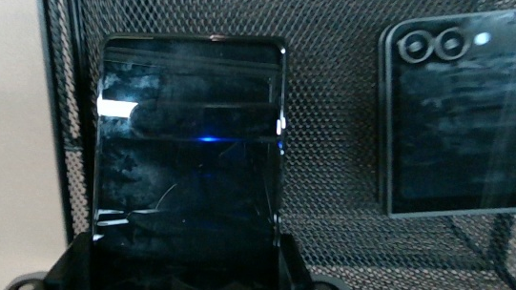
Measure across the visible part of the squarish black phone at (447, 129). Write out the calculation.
Physical span ~ 8.2 cm
Endpoints: (447, 16), (447, 214)
Span in the image = 214 - 16 = 198 px
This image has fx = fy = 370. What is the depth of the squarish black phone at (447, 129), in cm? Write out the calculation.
Depth = focal length * physical span / span in the image = 370 * 8.2 / 198 = 15.3 cm
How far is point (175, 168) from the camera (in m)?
0.137
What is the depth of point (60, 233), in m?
0.328
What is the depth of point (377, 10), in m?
0.191
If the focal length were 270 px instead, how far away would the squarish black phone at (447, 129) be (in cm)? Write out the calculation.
Depth = focal length * physical span / span in the image = 270 * 8.2 / 198 = 11.2 cm
